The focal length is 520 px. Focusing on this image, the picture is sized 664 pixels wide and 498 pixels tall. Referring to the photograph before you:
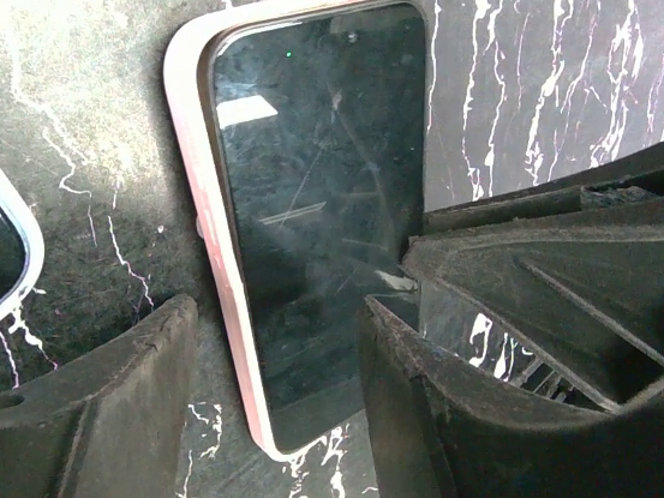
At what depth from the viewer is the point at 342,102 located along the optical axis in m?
0.141

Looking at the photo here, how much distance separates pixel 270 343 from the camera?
16.6 cm

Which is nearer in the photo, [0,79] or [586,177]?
[0,79]

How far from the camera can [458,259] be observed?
170 mm

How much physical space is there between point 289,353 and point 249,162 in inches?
2.84

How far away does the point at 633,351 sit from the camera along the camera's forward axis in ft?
0.538

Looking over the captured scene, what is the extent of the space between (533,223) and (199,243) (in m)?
0.097

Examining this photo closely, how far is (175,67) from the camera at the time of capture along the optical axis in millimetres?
114

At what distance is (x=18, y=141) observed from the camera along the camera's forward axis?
0.335ft

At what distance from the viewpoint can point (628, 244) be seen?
5.79 inches

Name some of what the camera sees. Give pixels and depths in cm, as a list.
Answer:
- pale pink phone case [187,156]: 12.4 cm

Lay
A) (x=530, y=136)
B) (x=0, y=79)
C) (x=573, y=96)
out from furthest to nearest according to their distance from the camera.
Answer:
(x=573, y=96), (x=530, y=136), (x=0, y=79)

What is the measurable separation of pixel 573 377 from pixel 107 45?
161 mm

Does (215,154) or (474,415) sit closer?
(474,415)

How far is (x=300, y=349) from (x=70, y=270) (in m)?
0.083

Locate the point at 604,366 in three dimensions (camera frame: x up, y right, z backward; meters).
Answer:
(-0.036, 0.084, -0.169)

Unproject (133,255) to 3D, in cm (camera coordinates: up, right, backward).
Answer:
(-0.2, -5.1, -13.0)

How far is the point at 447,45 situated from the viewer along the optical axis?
197 millimetres
